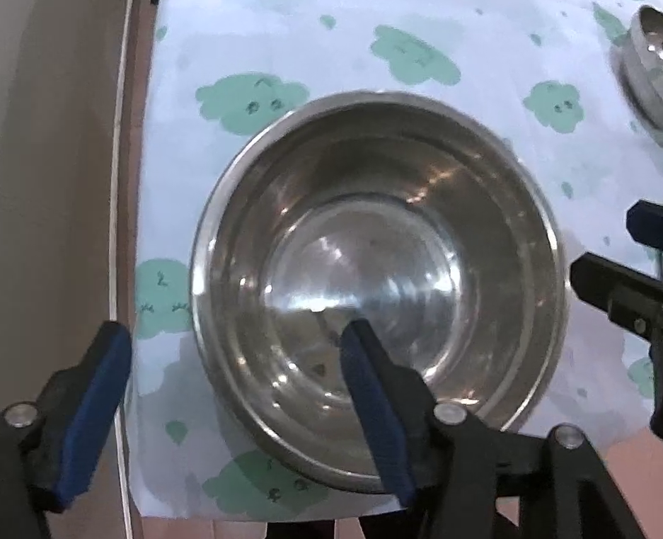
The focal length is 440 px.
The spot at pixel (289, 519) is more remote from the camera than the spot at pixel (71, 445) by 0.144 meters.
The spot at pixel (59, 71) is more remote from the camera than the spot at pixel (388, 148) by 0.335 meters.
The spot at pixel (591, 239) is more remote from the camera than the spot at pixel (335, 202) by 0.044 meters.
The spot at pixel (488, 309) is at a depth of 0.229 meters.
